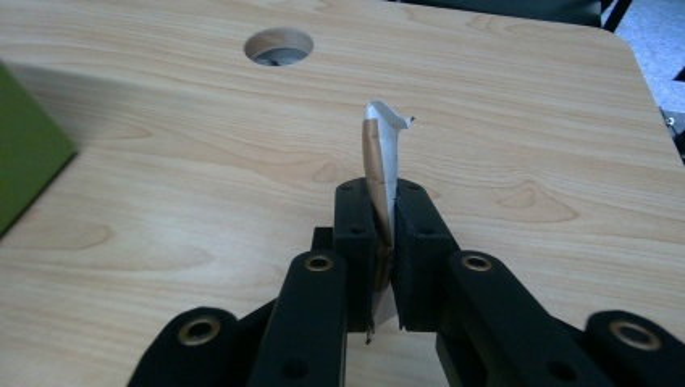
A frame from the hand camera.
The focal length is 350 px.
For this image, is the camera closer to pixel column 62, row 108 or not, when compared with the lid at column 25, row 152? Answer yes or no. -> no
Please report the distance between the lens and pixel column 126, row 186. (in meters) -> 0.178 meters
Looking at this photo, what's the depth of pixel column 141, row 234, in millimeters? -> 161 millimeters
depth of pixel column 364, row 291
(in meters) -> 0.078 meters
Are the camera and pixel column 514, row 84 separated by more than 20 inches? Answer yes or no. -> no
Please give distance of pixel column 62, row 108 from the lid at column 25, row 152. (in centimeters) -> 6.5 centimeters
